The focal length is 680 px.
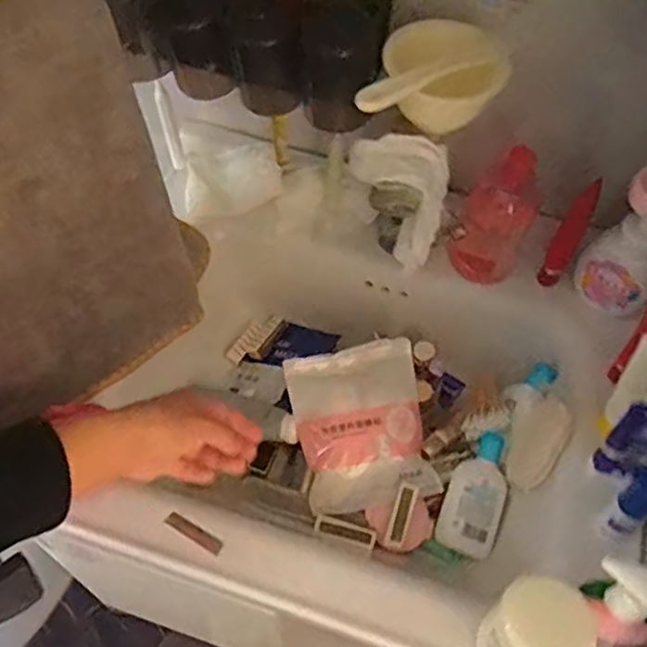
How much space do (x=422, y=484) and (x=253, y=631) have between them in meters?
0.628

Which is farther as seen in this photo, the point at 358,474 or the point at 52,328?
the point at 358,474

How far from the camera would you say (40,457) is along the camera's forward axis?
0.445 metres

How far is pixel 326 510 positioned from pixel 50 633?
35.55 inches

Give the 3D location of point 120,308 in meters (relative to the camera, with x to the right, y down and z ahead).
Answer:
(-0.213, -0.016, 0.716)

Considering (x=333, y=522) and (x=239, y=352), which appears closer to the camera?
(x=333, y=522)

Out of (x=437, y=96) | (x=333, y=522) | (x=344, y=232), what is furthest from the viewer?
(x=344, y=232)

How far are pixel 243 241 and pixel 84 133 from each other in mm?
288

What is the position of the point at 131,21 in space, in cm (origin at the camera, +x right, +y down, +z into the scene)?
(-17.8, -27.9, 63.2)

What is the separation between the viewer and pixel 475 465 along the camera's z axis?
0.749m

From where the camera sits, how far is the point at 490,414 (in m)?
0.771

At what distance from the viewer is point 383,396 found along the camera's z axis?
74.3 cm

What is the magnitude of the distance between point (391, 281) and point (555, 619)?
443 mm

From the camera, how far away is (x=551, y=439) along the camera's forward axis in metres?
0.697

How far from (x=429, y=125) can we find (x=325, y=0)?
0.146 metres

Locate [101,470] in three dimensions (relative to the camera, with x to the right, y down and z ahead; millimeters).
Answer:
(-156, 103, 481)

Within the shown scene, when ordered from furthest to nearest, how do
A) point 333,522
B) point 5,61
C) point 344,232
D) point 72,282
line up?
point 344,232 → point 333,522 → point 72,282 → point 5,61

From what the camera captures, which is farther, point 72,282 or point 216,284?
point 216,284

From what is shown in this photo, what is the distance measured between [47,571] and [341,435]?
0.880 metres

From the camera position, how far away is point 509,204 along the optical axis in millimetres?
703

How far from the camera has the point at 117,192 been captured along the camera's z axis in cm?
63.3

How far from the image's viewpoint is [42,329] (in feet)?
2.125

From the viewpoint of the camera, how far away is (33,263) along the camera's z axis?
60.2cm
